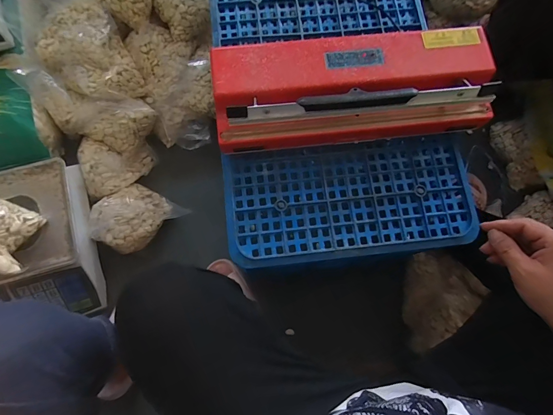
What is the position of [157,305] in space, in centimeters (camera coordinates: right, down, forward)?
(-12.7, 10.4, 34.1)

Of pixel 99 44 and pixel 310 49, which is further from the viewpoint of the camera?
pixel 99 44

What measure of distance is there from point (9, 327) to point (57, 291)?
0.391 m

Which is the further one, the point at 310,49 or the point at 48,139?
the point at 48,139

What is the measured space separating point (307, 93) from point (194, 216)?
48.7 cm

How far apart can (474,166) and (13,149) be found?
1140mm

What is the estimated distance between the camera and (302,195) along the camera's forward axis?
520 millimetres

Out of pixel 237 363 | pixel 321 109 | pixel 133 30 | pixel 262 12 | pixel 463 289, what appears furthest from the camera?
pixel 133 30

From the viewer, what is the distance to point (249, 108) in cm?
44.6

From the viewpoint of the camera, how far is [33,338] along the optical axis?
354mm

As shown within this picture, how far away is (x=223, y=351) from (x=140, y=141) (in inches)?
24.52

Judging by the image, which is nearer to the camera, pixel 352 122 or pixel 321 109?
pixel 321 109

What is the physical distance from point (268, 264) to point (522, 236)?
0.324 meters

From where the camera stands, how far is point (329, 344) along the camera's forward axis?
75.7 cm

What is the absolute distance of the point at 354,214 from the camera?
51.9 centimetres

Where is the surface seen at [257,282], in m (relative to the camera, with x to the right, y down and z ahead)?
(-0.046, 0.181, 0.767)

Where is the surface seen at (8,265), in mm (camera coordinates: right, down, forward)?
(-366, 80, 438)

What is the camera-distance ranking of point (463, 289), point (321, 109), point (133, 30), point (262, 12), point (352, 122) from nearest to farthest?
1. point (321, 109)
2. point (352, 122)
3. point (262, 12)
4. point (463, 289)
5. point (133, 30)

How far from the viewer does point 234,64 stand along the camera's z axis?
0.474 m

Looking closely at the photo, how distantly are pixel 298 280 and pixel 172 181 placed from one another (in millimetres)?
416

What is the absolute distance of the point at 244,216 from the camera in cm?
51.1

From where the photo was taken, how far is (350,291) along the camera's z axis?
0.780m

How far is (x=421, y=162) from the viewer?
54.4 centimetres
